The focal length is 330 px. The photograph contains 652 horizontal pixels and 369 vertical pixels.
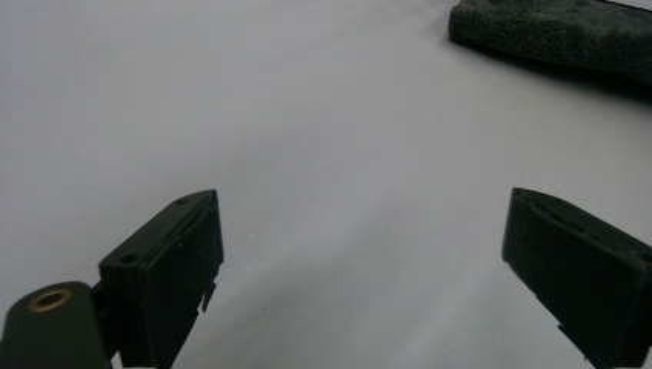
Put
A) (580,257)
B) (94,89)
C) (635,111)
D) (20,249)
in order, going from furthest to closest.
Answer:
(635,111), (94,89), (20,249), (580,257)

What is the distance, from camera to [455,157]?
188 mm

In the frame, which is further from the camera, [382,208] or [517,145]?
[517,145]

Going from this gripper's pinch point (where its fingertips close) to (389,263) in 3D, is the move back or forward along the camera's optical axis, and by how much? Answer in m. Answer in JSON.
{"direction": "forward", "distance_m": 0.031}

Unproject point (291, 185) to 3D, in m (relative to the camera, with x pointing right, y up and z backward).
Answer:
(-0.017, 0.000, -0.165)

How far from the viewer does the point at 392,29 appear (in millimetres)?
268

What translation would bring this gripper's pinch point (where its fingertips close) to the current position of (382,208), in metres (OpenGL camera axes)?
(0.017, -0.004, -0.048)

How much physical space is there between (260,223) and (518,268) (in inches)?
4.01

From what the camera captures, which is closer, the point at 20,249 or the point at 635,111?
the point at 20,249

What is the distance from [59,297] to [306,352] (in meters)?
0.083

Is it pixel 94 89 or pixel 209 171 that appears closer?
pixel 209 171

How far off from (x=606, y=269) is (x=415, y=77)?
0.191 m

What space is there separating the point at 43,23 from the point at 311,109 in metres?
0.198

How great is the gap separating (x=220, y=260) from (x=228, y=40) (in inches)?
7.63

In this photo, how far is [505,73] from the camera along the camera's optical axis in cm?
24.7

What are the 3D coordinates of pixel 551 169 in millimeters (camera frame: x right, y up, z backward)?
(128, 9, -189)

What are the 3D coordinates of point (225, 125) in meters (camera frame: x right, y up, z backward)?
(-0.056, 0.033, -0.185)

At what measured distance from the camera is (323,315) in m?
0.128

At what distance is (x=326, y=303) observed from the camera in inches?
5.18

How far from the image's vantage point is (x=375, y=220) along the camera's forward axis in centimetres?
15.7

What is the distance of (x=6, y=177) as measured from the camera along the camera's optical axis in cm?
15.2

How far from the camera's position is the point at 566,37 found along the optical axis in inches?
9.23

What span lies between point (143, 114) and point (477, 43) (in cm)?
24.4

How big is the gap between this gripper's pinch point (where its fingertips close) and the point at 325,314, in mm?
46

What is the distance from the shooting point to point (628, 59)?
22.5 centimetres

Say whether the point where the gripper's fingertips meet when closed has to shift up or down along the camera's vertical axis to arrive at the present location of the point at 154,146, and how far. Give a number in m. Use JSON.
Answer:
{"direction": "up", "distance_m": 0.027}

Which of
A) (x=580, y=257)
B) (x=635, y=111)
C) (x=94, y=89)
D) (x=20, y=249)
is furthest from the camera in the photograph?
(x=635, y=111)
